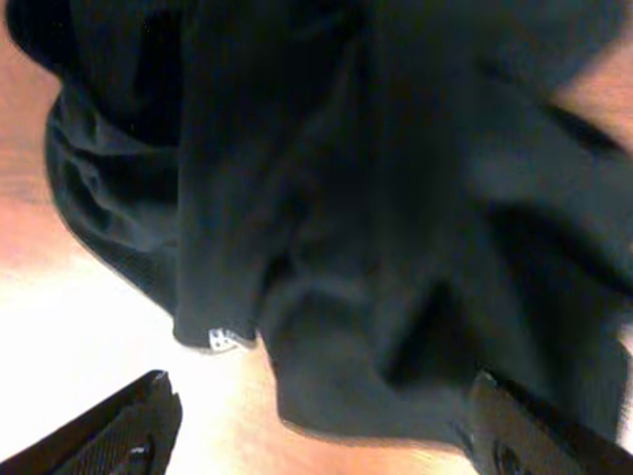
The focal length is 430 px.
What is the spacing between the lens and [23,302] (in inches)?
13.27

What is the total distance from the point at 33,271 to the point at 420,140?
1.033 ft

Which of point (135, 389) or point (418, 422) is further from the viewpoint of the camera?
point (418, 422)

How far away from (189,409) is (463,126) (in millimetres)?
238

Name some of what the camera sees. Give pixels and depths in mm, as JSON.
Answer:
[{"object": "logo", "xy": [220, 339], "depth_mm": 194}]

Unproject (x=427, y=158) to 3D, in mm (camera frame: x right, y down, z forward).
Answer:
(40, -28, 152)

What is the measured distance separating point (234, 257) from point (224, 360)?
11.4cm

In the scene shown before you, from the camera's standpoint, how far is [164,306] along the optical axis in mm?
268

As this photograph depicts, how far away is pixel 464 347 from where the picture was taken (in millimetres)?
149

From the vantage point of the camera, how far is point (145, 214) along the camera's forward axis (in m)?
0.211

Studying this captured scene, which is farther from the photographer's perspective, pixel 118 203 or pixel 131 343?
pixel 131 343

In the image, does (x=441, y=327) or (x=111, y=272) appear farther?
(x=111, y=272)

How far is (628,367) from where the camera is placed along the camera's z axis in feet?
0.559

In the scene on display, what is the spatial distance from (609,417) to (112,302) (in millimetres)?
289

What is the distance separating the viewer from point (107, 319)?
30.0 cm

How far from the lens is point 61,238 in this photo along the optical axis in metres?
0.312

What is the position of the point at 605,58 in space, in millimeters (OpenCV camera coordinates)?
(116, -71, 168)

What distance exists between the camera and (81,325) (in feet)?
1.024
